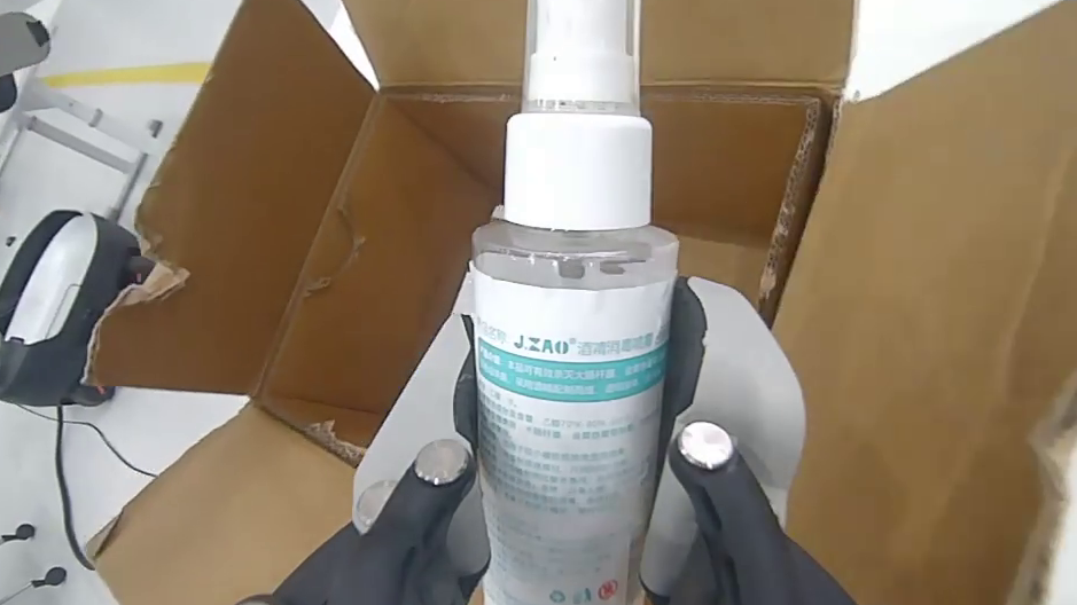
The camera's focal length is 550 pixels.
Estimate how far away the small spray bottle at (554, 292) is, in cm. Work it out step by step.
Real size ≈ 3.6 cm
Edges: (475, 292), (671, 292)
Size in the image = 671 − 475 = 196 px
Depth = focal length × real size / size in the image = 550 × 3.6 / 196 = 10.1 cm
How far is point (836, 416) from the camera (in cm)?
17.2
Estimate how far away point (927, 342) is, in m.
0.149
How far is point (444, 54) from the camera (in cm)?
33.3
